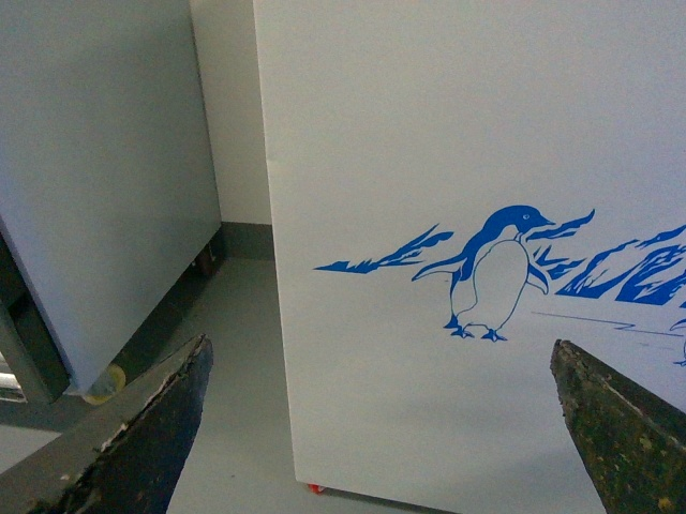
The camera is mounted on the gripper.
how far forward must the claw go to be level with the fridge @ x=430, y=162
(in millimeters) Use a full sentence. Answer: Along where the gripper points, the separation between its tips and the fridge @ x=430, y=162 is 233mm.
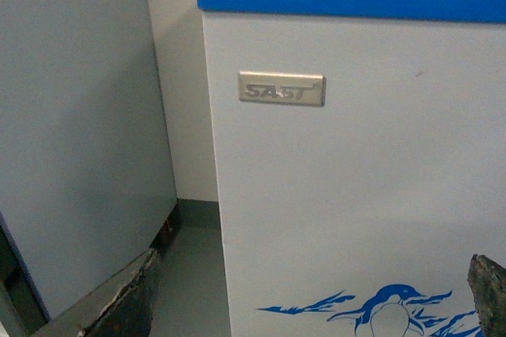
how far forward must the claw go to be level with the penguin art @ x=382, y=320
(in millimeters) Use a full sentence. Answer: Along where the gripper points, the separation between its tips and the penguin art @ x=382, y=320 is 218mm.
